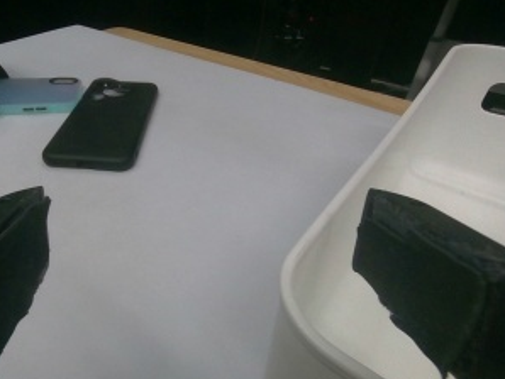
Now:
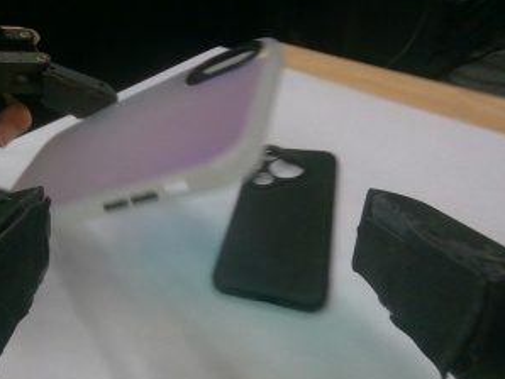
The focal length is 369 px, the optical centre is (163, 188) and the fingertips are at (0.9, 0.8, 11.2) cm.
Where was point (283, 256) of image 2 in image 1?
[104, 138]
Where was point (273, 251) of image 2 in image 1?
[96, 135]
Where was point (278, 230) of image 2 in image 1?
[103, 124]
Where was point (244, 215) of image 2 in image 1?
[79, 115]
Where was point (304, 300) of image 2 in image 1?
[115, 160]
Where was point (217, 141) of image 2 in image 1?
out of view
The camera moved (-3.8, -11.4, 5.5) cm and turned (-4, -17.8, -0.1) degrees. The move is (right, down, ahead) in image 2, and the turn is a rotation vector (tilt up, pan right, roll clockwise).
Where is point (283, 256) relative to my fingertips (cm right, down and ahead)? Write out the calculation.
Same point in image 1: (104, 138)
Lens distortion: small
Corrected for the turn = (104, 138) rotated by (4, 17.8, 0.1) degrees = (220, 111)
Disparity in y = 111 - 256 = -145 px
Pixels from centre = 111 - 188 = -77 px
Depth = (focal length × move down - pixels from centre × move ahead) / disparity = (369 × (-11.4) - (-77) × 5.5) / (-145) = (-4206.6 - (-423.5)) / (-145) = -3783.1 / (-145) = 26.1 cm
Right of the camera = (x - centre x) × depth / focal length = (283 - 163) × 26.1 / 369 = 8.5 cm
Down from the camera = (y - centre y) × depth / focal length = (256 - 188) × 26.1 / 369 = 4.8 cm
From the fingertips = (right, down, depth) - fingertips = (8.5, 4.8, 26.1) - (0.9, 0.8, 11.2) = (7.6, 4.0, 14.9) cm
Would the fingertips close on that exact spot? no
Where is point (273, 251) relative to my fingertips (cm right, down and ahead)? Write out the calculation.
Same point in image 1: (96, 135)
Lens distortion: small
Corrected for the turn = (96, 135) rotated by (4, 17.8, 0.1) degrees = (212, 109)
Disparity in y = 109 - 251 = -142 px
Pixels from centre = 109 - 188 = -79 px
Depth = (focal length × move down - pixels from centre × move ahead) / disparity = (369 × (-11.4) - (-79) × 5.5) / (-142) = (-4206.6 - (-434.5)) / (-142) = -3772.1 / (-142) = 26.6 cm
Right of the camera = (x - centre x) × depth / focal length = (273 - 163) × 26.6 / 369 = 7.9 cm
Down from the camera = (y - centre y) × depth / focal length = (251 - 188) × 26.6 / 369 = 4.5 cm
From the fingertips = (right, down, depth) - fingertips = (7.9, 4.5, 26.6) - (0.9, 0.8, 11.2) = (7.0, 3.7, 15.4) cm
Would the fingertips close on that exact spot? no
